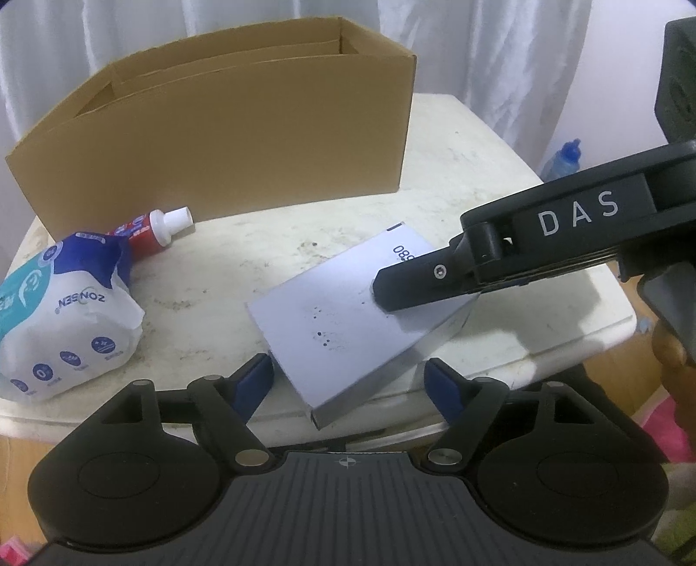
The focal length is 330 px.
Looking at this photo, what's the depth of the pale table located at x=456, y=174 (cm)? 27.4 centimetres
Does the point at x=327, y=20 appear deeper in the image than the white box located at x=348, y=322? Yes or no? yes
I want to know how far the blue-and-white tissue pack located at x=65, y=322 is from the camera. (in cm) 11.3 centimetres
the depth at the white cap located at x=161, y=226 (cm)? 19.9 centimetres
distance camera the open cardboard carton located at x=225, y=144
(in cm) 18.5 centimetres
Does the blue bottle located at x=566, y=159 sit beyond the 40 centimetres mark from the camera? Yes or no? yes
